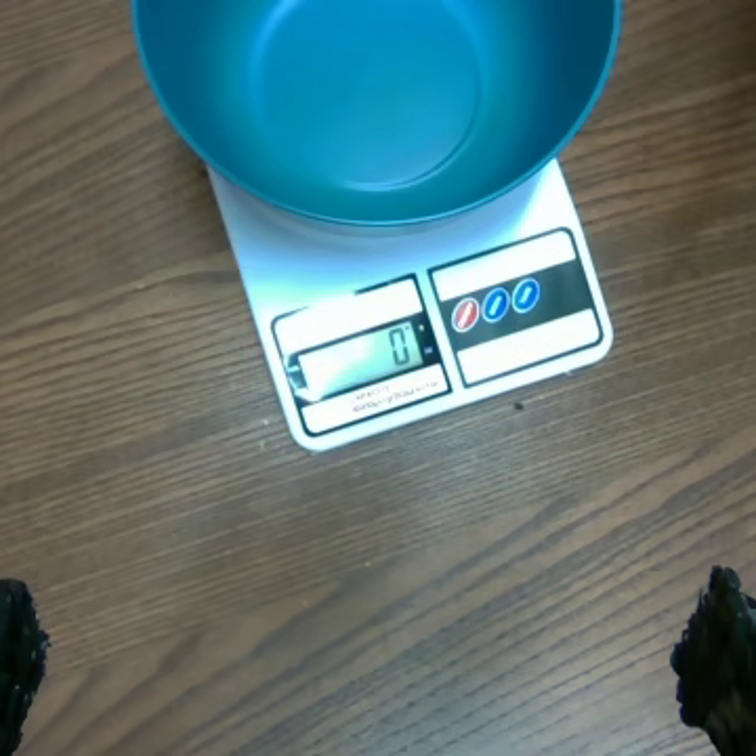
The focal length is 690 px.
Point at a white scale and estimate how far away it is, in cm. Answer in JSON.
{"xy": [423, 316], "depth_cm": 30.3}
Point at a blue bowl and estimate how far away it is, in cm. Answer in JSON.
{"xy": [376, 108], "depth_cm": 29.5}
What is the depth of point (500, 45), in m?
0.29
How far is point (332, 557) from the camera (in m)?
0.31
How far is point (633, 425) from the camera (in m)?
0.32
